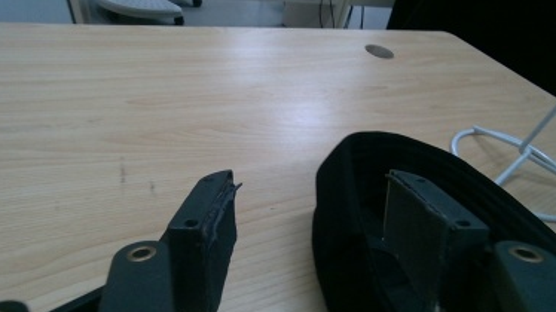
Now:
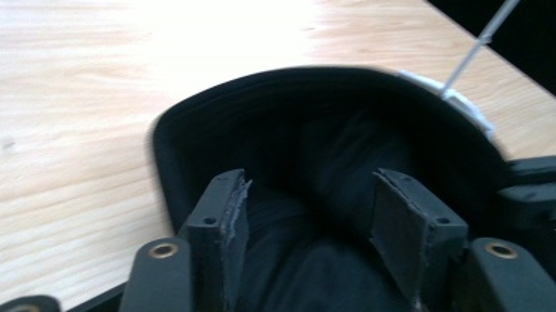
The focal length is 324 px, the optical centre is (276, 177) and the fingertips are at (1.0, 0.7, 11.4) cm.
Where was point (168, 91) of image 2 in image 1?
[269, 143]
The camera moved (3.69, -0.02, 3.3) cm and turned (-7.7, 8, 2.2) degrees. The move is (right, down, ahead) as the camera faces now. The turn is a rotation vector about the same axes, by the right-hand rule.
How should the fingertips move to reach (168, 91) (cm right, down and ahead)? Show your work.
Match in image 1: (269, 143)
Lens distortion: small
Without the rotation = (269, 143) rotated by (7.7, -8, -2.2) degrees = (220, 98)
Disparity in x = 220 − 168 = 52 px
Pixels from centre = 220 − 276 = -56 px
Depth = (focal length × move right − pixels from centre × move ahead) / disparity = (324 × 3.69 − (-56) × 3.3) / 52 = (1195.56 − (-184.8)) / 52 = 1380.36 / 52 = 26.5 cm
Right of the camera = (x − centre x) × depth / focal length = (168 − 276) × 26.5 / 324 = -8.8 cm
Down from the camera = (y − centre y) × depth / focal length = (91 − 177) × 26.5 / 324 = -7.0 cm
Offset = (right, down, depth) − fingertips = (-8.8, -7.0, 26.5) − (1.0, 0.7, 11.4) = (-9.8, -7.7, 15.1) cm
If I closed now, would that point be between the fingertips? no
